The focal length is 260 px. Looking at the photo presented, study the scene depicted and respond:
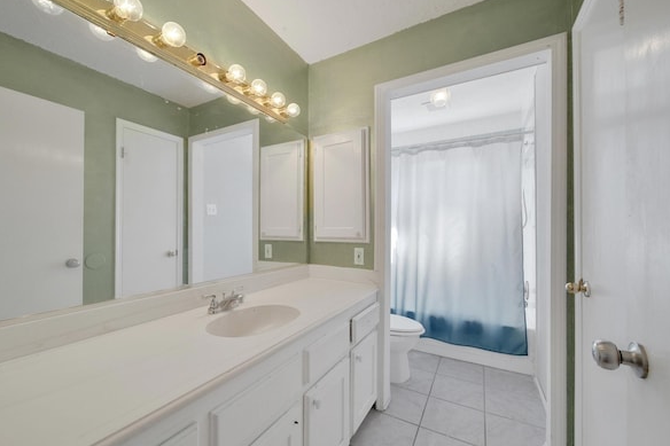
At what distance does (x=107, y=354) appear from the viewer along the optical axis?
0.69 meters

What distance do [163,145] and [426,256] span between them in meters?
2.31

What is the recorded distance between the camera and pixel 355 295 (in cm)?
139

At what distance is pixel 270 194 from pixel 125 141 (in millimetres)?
845

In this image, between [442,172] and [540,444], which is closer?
[540,444]

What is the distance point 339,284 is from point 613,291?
1.19 m

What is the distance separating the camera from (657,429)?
0.53 m

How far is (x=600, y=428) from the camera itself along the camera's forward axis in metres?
0.86

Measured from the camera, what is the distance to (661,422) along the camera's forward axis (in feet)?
1.69

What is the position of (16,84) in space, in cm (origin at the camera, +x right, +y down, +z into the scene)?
(-88, -38, 69)

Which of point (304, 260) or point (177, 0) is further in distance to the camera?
point (304, 260)

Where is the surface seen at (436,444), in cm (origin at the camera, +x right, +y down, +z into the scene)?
(54, 120, 138)

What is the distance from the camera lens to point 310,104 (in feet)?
6.47

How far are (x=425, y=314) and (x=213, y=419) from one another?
2310 millimetres

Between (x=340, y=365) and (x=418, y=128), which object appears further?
(x=418, y=128)

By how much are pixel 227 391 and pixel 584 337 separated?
1.35 meters

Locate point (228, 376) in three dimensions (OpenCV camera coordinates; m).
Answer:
(-0.26, 0.38, 0.62)

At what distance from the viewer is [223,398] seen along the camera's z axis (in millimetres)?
618

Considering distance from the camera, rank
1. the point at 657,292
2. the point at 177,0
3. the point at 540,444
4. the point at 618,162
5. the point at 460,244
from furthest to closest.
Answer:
the point at 460,244, the point at 540,444, the point at 177,0, the point at 618,162, the point at 657,292

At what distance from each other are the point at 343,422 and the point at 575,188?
1.45 meters

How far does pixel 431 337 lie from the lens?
2490 millimetres

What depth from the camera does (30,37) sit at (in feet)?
2.40

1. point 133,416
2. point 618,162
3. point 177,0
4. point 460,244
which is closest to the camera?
point 133,416
